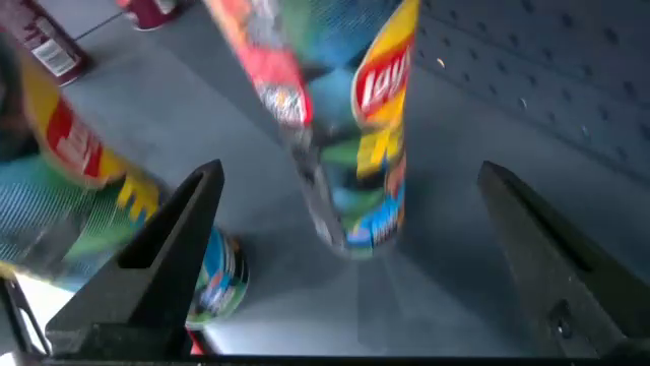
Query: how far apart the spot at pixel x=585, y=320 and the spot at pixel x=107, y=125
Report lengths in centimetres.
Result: Looks like 40.0 cm.
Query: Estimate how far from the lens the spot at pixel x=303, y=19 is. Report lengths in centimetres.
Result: Roughly 7.9 cm.
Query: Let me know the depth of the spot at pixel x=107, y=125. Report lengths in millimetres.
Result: 340 mm, roughly.
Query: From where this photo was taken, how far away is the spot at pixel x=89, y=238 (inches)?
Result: Roughly 4.6 in.
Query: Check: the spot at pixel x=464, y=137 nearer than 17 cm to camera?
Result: No
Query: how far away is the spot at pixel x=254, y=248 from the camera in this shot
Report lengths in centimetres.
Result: Looks like 24.7 cm.
